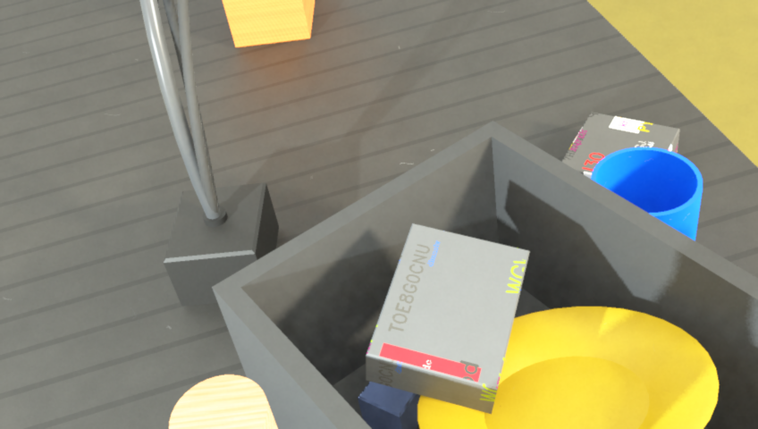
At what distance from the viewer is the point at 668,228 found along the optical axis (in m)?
0.447

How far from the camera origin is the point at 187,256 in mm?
591

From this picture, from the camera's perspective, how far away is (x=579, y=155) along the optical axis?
2.122 ft

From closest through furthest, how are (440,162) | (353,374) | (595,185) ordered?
(595,185), (440,162), (353,374)

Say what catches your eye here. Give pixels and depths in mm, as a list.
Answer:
- box (448, 318): 436 mm

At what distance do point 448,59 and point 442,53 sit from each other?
13 millimetres

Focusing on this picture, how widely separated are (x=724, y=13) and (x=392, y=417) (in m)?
2.269

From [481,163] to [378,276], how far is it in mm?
93

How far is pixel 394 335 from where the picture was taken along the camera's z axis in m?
0.430

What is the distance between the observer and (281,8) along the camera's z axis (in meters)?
0.856

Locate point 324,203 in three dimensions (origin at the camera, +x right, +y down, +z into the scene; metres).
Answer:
(-0.043, -0.009, 0.686)

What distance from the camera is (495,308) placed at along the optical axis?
44.0 centimetres

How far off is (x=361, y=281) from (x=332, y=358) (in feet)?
0.184

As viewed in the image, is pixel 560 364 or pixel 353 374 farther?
pixel 353 374

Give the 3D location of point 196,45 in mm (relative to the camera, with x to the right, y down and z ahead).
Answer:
(-190, -176, 903)

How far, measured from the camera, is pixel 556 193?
0.498m

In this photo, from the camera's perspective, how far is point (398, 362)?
0.421 m

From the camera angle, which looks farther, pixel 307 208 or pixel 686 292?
pixel 307 208
